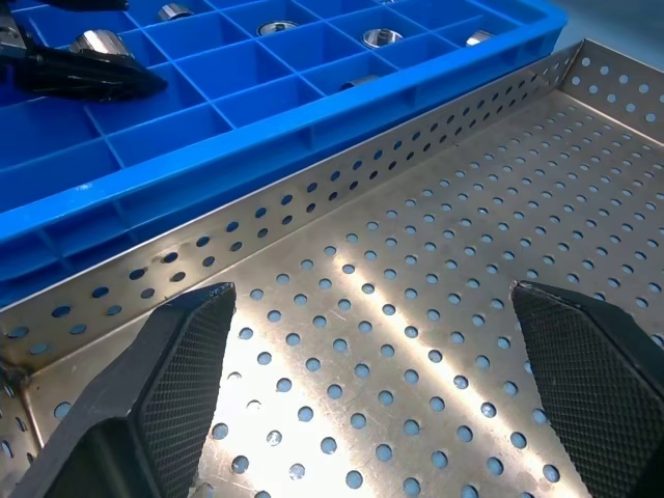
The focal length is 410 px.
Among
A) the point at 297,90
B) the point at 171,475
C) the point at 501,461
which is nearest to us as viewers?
the point at 171,475

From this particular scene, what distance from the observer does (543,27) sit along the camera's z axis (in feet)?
1.06

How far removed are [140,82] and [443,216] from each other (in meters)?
0.20

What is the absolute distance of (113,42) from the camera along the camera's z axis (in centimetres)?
24.4

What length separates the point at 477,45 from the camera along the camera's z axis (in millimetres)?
293

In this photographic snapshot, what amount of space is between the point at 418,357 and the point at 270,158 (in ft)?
0.40

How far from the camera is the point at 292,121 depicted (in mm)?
203

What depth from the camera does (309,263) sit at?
0.23 metres

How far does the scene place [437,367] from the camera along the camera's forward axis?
194 millimetres

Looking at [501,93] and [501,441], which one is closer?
[501,441]

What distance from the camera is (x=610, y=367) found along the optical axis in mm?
68

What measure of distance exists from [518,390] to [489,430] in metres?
0.03

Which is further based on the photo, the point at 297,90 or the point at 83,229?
the point at 297,90

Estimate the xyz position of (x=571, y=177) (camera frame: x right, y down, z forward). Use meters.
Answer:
(0.172, -0.048, 0.286)

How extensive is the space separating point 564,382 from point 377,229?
0.17m

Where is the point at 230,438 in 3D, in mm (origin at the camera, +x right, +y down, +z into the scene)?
(-40, 80, 169)

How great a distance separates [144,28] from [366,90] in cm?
17.3

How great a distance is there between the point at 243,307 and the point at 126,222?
0.07 m

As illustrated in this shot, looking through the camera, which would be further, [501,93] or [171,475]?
[501,93]

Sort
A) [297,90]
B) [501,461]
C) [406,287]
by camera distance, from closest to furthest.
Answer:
1. [501,461]
2. [406,287]
3. [297,90]

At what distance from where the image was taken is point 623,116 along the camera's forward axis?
1.077 ft

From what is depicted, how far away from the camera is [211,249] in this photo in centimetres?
20.2

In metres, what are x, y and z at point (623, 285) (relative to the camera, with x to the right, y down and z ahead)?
(0.168, 0.022, 0.230)
